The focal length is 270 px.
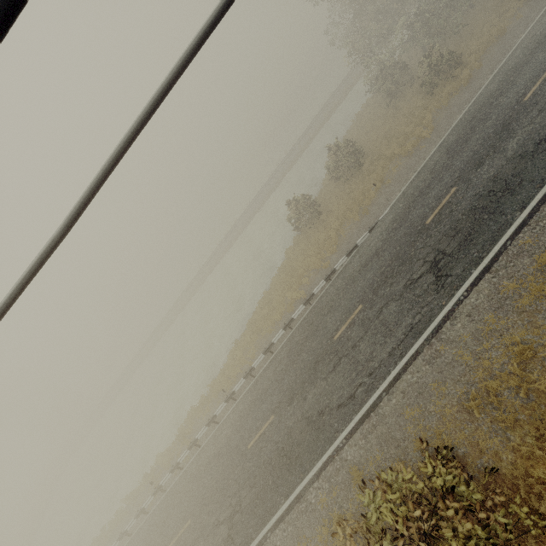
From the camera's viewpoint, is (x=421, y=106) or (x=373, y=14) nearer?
(x=421, y=106)

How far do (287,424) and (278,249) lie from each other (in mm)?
18030

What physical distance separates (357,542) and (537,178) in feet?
46.8

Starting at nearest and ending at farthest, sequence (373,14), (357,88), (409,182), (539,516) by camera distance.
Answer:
1. (539,516)
2. (409,182)
3. (373,14)
4. (357,88)

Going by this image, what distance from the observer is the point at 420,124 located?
19.7 m

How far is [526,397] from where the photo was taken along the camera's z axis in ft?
24.9

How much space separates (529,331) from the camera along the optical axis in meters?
8.34

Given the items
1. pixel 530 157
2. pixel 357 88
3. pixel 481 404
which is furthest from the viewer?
pixel 357 88

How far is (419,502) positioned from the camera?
5.87 m

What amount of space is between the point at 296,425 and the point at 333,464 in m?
2.55

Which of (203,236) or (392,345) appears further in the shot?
(203,236)

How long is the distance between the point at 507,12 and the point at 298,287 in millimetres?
24263

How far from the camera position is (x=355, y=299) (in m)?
14.5

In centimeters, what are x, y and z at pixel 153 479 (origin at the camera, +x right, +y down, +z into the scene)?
(-900, 1547, 2050)

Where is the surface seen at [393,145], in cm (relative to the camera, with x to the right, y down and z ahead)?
(891, -942, 2016)

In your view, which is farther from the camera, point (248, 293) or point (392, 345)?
point (248, 293)

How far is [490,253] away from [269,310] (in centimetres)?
1458

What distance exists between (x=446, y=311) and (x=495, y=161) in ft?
25.4

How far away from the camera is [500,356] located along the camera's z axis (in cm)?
855

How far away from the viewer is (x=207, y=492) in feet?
49.1
